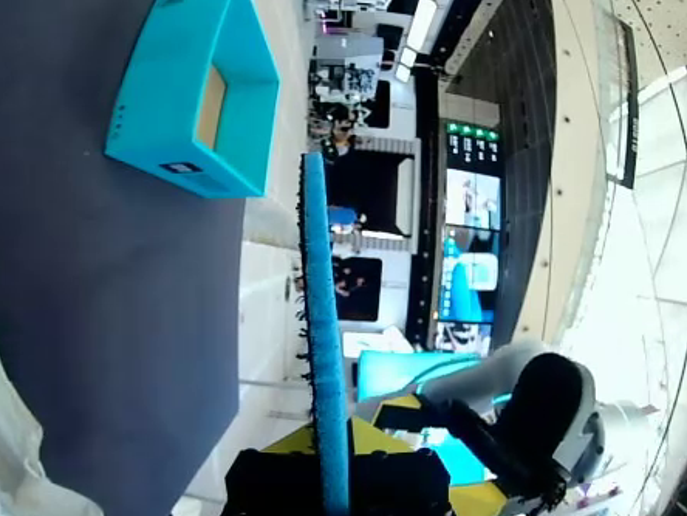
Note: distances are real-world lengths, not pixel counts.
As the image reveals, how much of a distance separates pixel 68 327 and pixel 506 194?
783.3 centimetres

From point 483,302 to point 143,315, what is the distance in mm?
7339

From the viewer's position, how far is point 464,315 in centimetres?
692.2

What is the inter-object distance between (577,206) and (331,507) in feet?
20.420

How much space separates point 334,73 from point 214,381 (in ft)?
23.393

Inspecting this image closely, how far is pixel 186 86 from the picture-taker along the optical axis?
1.058 ft

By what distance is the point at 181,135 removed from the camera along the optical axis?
1.063 feet

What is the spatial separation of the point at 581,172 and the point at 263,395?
255.04 inches

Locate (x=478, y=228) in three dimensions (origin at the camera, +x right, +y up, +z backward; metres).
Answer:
(3.039, 0.712, -6.938)

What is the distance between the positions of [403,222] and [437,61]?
4.467m

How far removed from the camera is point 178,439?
53.6cm

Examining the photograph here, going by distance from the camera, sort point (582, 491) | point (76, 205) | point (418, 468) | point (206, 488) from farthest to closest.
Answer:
1. point (206, 488)
2. point (582, 491)
3. point (76, 205)
4. point (418, 468)

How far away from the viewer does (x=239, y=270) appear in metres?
0.964

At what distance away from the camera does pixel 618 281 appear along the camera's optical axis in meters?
3.763

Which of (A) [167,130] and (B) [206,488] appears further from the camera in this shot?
(B) [206,488]

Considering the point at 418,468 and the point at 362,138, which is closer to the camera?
the point at 418,468

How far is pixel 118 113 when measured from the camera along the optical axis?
32.5 centimetres

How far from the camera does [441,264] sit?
7.073m

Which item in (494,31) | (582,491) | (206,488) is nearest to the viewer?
(582,491)

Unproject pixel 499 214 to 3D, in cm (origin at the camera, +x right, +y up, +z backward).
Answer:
(352.8, 105.4, -685.0)

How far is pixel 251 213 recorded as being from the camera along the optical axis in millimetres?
3951

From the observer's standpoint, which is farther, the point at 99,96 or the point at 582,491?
the point at 582,491

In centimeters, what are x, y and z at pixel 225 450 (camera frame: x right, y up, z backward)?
(-122.3, -193.1, -277.1)
